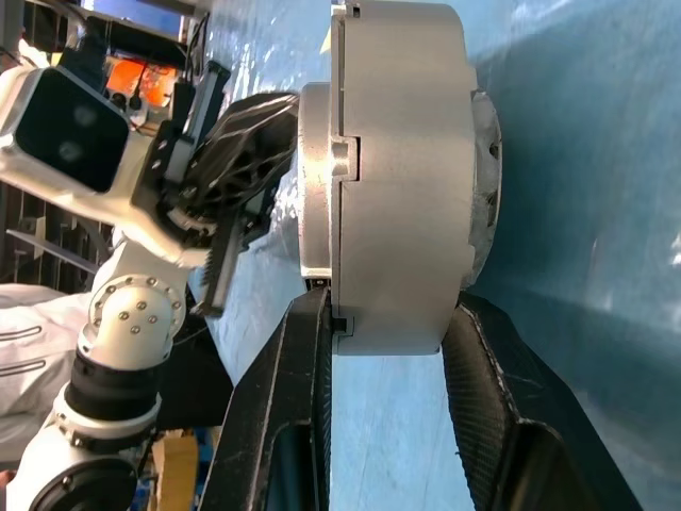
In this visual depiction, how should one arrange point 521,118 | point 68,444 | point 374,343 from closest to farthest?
1. point 374,343
2. point 521,118
3. point 68,444

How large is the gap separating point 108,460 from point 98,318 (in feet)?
0.324

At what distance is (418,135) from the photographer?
76 millimetres

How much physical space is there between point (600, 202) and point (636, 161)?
1.1 cm

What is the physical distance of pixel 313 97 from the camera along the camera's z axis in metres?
0.093

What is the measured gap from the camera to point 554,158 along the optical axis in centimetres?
10.6

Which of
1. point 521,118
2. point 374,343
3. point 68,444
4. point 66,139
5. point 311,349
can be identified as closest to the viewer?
point 311,349

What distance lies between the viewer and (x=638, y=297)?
0.087m

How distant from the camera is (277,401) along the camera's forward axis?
2.47 inches

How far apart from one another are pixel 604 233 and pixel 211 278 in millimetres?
145

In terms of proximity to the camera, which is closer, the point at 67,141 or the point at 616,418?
the point at 616,418

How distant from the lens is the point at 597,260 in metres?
0.095

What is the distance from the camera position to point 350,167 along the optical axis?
0.075 metres

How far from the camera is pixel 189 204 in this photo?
7.26 inches

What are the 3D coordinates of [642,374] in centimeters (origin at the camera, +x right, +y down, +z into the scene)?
(6.2, 2.3, 8.5)

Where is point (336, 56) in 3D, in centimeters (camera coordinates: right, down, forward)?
(0.0, -4.0, 8.2)

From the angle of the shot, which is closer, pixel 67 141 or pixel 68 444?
pixel 67 141

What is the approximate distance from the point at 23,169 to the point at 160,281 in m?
0.108

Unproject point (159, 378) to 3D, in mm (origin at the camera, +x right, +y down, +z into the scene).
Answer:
(-121, 81, 285)

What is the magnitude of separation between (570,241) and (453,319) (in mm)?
41

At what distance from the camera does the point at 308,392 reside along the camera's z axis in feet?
0.208

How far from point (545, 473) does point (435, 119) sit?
2.35 inches
